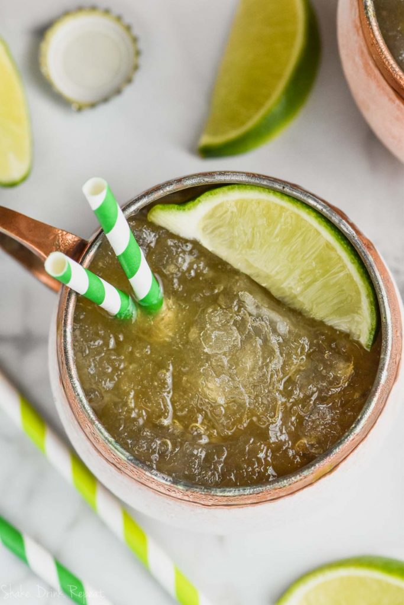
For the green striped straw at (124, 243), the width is 0.5 centimeters.
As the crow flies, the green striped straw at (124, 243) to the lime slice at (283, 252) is 4.9 centimeters.
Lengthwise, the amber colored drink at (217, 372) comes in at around 7.2 centimeters.
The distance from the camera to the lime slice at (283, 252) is 27.0 centimeters.
